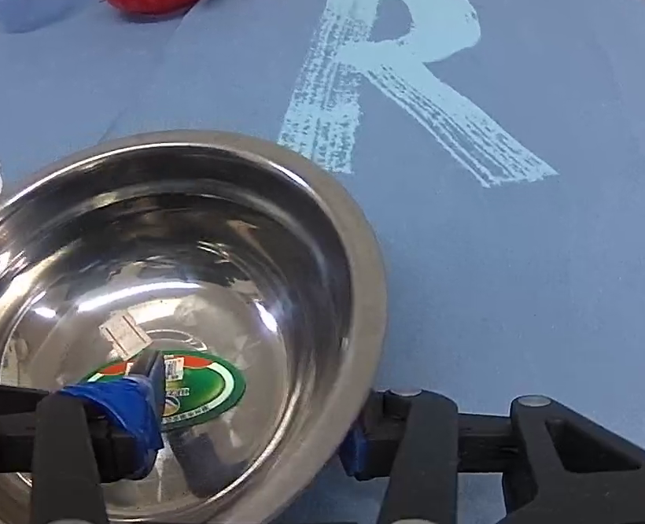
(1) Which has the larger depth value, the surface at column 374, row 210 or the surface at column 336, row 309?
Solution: surface at column 374, row 210
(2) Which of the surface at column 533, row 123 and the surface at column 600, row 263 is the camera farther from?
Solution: surface at column 533, row 123
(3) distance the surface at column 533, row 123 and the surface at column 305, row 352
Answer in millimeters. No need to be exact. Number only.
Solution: 159
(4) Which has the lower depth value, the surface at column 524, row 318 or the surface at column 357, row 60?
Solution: surface at column 524, row 318
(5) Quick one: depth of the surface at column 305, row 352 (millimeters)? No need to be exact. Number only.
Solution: 145
